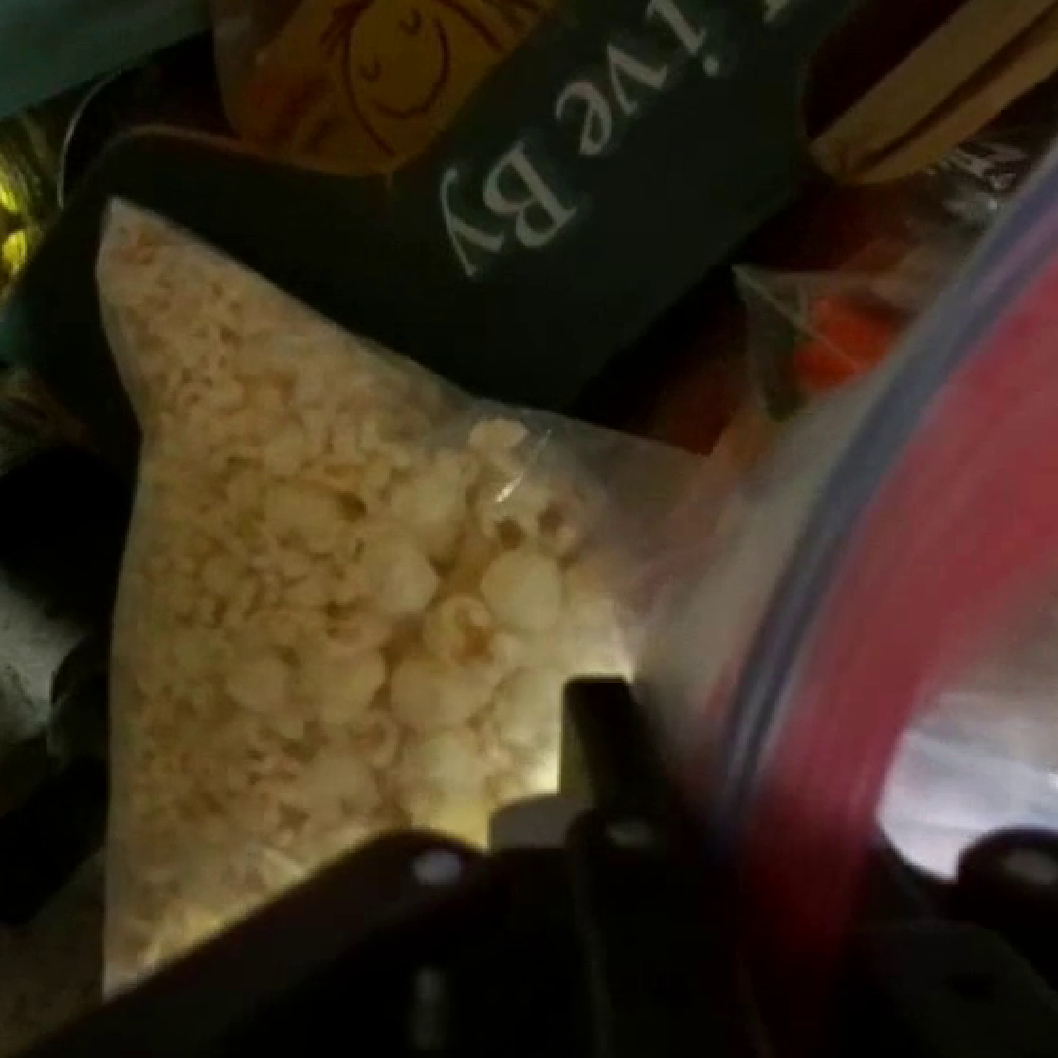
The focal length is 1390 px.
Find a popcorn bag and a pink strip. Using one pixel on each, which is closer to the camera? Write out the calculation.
Popcorn bag: at (328, 632), depth ≈ 24.2 cm
Pink strip: at (992, 478), depth ≈ 12.2 cm
Compare the depths: 12.2 < 24.2
Answer: pink strip
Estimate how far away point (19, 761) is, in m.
0.54
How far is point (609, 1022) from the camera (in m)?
0.09
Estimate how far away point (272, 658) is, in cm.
24.4
